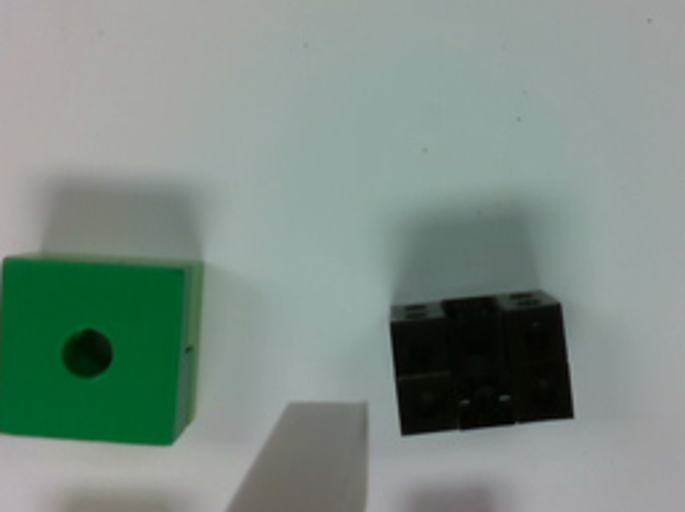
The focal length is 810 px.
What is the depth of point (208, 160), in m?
0.299
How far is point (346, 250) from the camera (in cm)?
30.2
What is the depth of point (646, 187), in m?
0.303
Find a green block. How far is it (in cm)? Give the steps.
Position in the image: (96, 332)
Edges: (93, 438), (102, 258)
Size in pixels = √((102 − 93)² + (438 − 258)²) = 180 px
Actual size ≈ 6.0 cm
Distance = focal length × actual size ÷ size in pixels = 810 × 6.0 ÷ 180 = 27.0 cm
